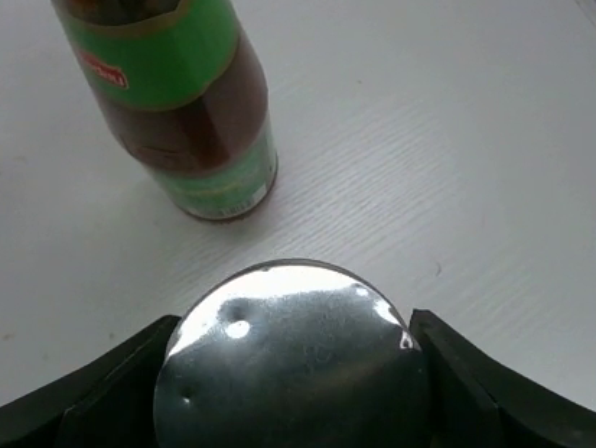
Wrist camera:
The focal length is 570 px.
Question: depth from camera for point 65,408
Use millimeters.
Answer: 86 millimeters

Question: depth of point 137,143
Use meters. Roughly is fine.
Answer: 0.17 meters

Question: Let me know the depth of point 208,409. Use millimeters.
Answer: 106 millimeters

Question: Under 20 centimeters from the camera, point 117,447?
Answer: yes

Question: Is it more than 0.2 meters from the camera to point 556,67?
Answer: yes

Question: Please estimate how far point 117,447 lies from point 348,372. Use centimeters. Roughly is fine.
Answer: 4 centimeters

